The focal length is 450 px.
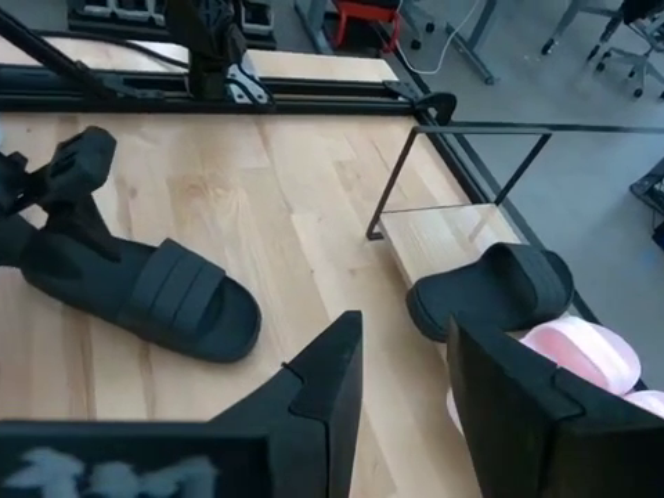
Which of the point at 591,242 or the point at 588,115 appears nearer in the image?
the point at 591,242

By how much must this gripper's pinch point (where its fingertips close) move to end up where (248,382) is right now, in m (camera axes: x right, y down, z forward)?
(-0.099, 0.112, 0.334)

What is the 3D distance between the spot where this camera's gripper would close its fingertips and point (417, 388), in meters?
0.400

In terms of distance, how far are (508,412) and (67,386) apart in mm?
435

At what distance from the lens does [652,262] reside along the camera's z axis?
7.086 feet

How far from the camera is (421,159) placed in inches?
29.30

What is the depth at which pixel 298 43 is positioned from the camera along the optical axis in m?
2.579

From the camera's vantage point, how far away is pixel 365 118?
778 millimetres

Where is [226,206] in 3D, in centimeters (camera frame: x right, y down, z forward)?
(-13.4, -5.4, 58.0)

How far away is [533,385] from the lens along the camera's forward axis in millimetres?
65

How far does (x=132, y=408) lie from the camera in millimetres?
404

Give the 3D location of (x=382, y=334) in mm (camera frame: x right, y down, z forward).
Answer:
(59, 98, 512)

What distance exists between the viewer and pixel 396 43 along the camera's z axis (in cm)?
268.6

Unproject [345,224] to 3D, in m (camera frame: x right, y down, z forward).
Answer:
(0.019, -0.033, 0.608)

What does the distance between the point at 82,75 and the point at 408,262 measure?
48.1 cm

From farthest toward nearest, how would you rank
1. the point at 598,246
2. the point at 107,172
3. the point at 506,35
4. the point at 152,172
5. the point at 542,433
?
the point at 506,35
the point at 598,246
the point at 152,172
the point at 107,172
the point at 542,433

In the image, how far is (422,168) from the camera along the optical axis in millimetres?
731

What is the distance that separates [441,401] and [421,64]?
275.9 centimetres

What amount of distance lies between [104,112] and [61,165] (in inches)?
14.61

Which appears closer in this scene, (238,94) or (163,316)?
(163,316)

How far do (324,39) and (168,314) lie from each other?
2.549 m

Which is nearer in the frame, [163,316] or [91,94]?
[163,316]

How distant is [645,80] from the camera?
11.953 ft

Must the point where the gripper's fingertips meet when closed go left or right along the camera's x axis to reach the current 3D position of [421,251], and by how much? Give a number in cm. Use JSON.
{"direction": "right", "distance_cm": 9.4}

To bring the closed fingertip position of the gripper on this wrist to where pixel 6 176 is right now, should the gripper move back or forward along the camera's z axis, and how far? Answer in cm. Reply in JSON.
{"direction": "forward", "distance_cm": 21.7}

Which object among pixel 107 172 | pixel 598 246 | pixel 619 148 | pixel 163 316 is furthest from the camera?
pixel 619 148

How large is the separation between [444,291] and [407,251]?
7.8cm
